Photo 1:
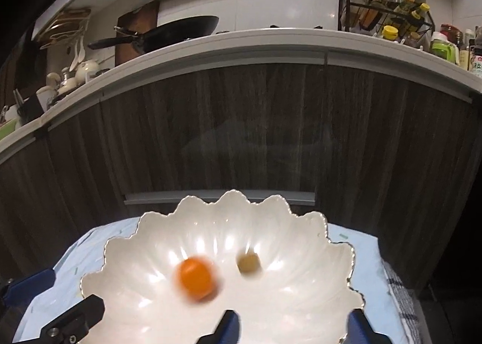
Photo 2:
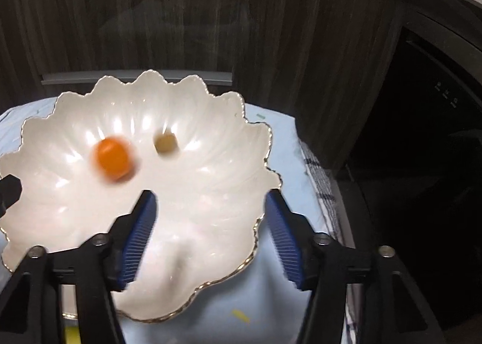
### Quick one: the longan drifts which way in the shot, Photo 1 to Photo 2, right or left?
left

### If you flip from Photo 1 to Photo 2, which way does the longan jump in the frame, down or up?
up

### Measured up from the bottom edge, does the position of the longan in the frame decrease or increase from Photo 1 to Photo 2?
increase

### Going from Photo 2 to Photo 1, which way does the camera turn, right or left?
left

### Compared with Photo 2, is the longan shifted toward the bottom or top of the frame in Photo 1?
bottom

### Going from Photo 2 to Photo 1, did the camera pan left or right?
left

